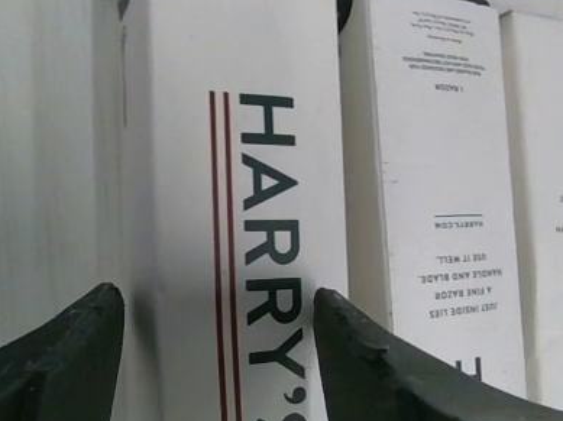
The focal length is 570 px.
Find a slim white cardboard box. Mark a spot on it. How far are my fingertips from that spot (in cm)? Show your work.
Where the fingertips would meet: at (222, 298), depth ≈ 14.9 cm
Slim white cardboard box: at (232, 81), depth ≈ 14.5 cm
Ahead = object depth - fingertip depth = 14.5 - 14.9 = -0.4 cm
Right of the fingertips ≈ 0.3 cm
Down from the fingertips ≈ -5.6 cm
Total distance = √(ahead² + right² + down²) = √((-0.4)² + 0.3² + (-5.6)²) = 5.6 cm
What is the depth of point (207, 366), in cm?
13.8
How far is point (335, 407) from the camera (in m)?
0.122
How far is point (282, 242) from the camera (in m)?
0.148
